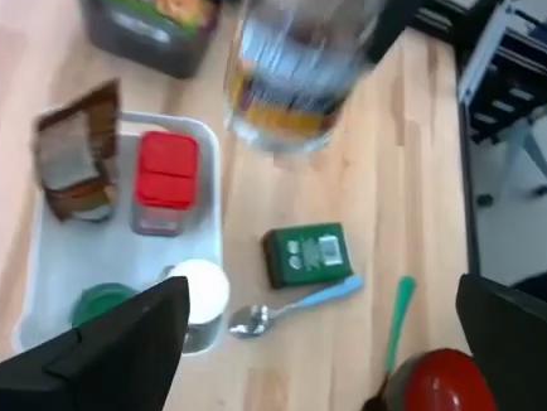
- If a robot asked for the item further right, in the camera's view, chose wrongly, which did it take, the red-lidded jar @ column 166, row 179 or the brown packet @ column 76, row 160?
= the brown packet
- After trading the spots of the brown packet @ column 76, row 160 and the red-lidded jar @ column 166, row 179, which way would the red-lidded jar @ column 166, row 179 have moved in the picture, left or right?
= left
